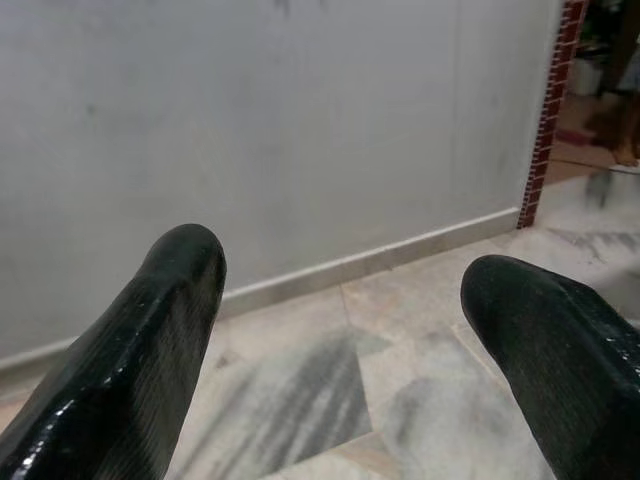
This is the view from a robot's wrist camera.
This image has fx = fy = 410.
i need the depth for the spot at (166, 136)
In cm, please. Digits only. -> 89.0
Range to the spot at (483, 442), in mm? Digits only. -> 825
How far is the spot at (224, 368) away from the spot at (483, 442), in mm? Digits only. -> 624
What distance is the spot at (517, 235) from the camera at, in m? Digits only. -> 1.352
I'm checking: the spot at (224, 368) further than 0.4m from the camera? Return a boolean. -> true
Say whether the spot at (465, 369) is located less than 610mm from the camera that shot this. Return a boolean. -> false
